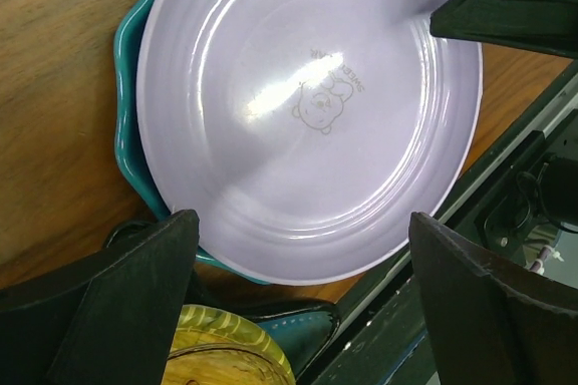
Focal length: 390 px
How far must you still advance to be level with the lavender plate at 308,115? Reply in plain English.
About 7.8 cm, forward only.
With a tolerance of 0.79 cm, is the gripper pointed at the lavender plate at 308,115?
nope
